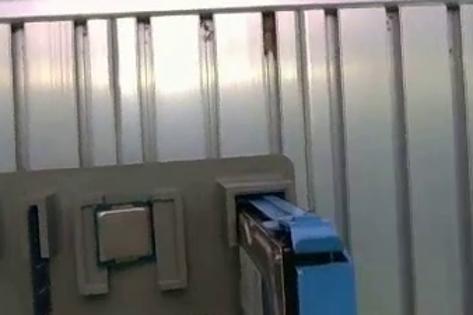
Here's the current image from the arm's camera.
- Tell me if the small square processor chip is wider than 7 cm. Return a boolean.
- False
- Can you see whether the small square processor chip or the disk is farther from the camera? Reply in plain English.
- Of the small square processor chip and the disk, the more remote from the camera is the small square processor chip.
